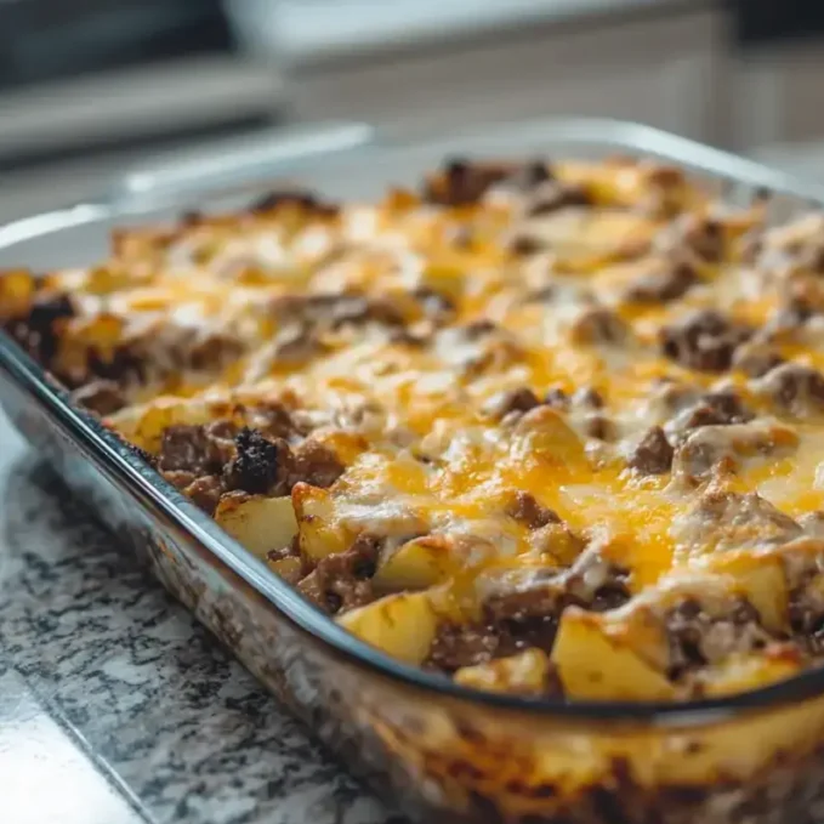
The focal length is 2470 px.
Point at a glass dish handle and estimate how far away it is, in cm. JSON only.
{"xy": [240, 160], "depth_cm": 80.6}
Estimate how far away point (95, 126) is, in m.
1.026
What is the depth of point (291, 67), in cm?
105.0
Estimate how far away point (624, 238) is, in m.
0.742
